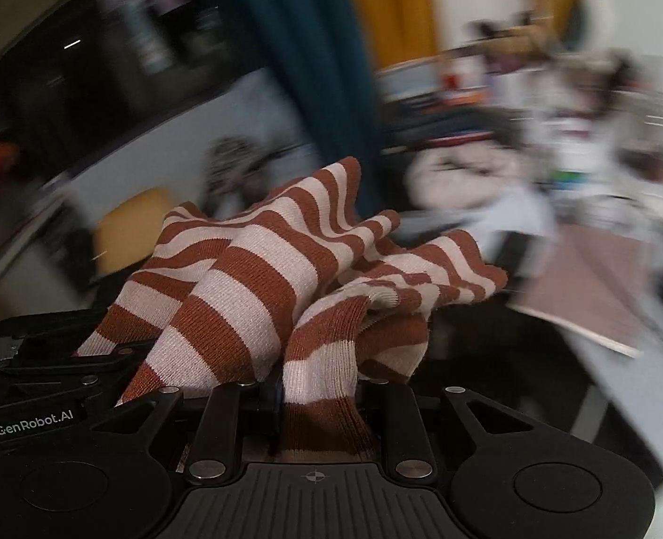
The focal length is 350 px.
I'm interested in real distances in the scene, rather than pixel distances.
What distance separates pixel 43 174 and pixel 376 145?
261.8 centimetres

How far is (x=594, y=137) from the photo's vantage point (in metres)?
0.527

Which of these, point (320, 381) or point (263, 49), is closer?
point (320, 381)

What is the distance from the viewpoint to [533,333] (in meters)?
0.440

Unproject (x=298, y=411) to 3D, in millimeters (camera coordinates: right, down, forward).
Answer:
(-9, 40, 93)

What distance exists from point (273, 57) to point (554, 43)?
66.0cm

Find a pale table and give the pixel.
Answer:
(610, 369)

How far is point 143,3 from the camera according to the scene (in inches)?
61.47

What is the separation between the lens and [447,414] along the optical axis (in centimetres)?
7.8

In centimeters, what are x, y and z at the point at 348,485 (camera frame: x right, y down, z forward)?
(0.3, 3.6, 5.0)

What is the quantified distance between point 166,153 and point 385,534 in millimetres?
2659

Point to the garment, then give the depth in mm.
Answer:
[257,274], 119 mm

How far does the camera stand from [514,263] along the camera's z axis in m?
0.543

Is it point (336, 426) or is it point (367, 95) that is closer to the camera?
point (336, 426)

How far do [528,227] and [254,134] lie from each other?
0.781 meters

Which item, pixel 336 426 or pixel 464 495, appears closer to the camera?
pixel 464 495

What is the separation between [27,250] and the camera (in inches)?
62.91

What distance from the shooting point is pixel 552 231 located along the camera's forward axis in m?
0.565

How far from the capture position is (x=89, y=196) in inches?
86.89
